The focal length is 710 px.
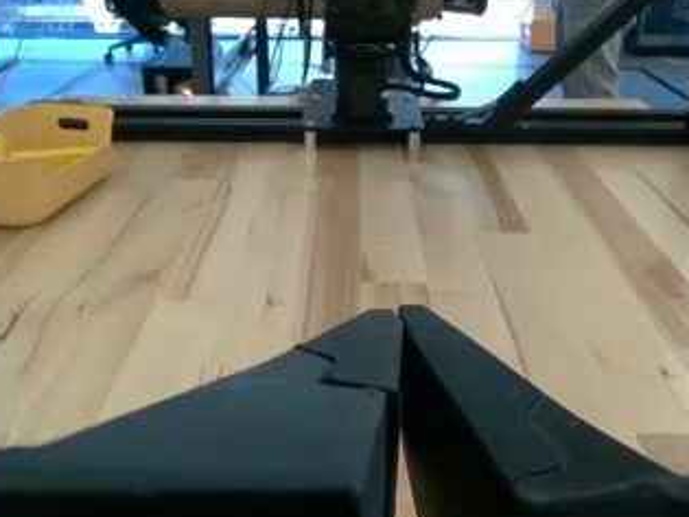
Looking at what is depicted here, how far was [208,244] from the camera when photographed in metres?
0.526

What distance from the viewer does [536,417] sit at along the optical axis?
0.071 m

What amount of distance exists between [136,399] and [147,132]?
44.4cm

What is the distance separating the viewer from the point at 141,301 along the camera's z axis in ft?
1.489

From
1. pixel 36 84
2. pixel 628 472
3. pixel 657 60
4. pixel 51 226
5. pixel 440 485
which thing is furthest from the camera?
pixel 36 84

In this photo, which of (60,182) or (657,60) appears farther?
(657,60)

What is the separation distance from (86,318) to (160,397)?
9.7 cm

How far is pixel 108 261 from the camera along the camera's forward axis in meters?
0.499

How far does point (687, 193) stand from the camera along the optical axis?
24.77 inches

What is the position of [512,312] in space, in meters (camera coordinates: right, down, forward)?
(0.105, 0.033, 0.450)

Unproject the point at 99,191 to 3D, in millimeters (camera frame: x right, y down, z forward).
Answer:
(-216, -59, 616)

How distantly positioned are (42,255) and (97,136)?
176 mm

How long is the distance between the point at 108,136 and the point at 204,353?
1.027ft

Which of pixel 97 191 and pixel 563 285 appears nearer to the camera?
pixel 563 285

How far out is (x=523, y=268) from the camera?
502mm

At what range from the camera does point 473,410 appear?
0.072 m

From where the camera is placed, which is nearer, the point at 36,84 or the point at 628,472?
the point at 628,472

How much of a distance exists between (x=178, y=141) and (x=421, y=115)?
26.2 centimetres

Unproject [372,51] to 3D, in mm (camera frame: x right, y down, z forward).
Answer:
(28, -209, 706)

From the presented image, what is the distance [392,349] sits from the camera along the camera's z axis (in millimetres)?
89

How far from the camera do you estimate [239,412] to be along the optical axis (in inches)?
2.44

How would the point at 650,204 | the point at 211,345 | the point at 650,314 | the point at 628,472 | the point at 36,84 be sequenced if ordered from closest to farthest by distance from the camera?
1. the point at 628,472
2. the point at 211,345
3. the point at 650,314
4. the point at 650,204
5. the point at 36,84

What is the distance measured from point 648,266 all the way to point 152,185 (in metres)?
0.416
